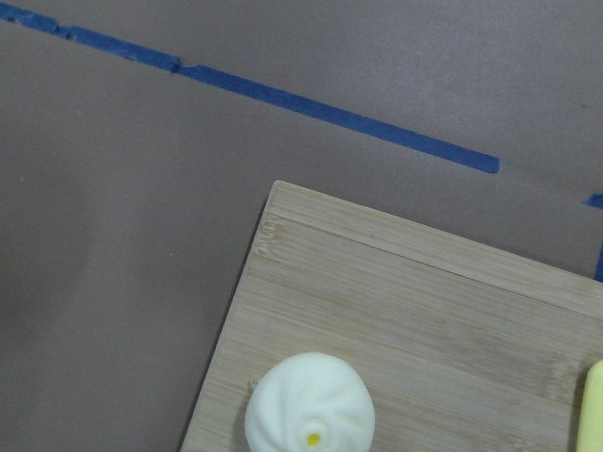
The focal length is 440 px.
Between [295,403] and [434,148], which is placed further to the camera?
[434,148]

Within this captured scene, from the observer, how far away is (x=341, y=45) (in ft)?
0.855

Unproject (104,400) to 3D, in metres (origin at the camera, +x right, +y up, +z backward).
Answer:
(-0.106, -0.094, -0.233)

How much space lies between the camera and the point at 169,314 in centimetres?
23.9

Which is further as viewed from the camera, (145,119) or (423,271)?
(145,119)

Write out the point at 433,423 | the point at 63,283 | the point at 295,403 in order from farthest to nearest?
the point at 63,283 → the point at 433,423 → the point at 295,403

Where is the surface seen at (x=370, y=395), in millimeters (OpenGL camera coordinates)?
(34, -86, -219)

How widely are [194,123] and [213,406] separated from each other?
6.10 inches

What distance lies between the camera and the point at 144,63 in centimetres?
25.8

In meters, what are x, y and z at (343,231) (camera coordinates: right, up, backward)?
(0.022, -0.004, -0.231)

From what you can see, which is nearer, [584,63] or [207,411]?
[207,411]

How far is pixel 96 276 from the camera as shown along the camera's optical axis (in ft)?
0.792

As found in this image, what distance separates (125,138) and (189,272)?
8.6cm

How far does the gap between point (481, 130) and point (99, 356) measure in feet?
0.820

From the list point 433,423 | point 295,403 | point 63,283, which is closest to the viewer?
point 295,403

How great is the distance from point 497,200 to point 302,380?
0.149 metres

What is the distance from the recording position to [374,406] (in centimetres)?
21.8

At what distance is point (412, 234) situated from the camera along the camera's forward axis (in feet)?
0.759

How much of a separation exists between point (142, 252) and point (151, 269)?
1.1cm

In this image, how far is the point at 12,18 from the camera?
0.261 meters

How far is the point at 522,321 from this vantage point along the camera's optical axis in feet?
0.736

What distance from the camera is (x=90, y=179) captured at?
24.9 cm

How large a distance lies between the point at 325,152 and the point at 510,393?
160 mm
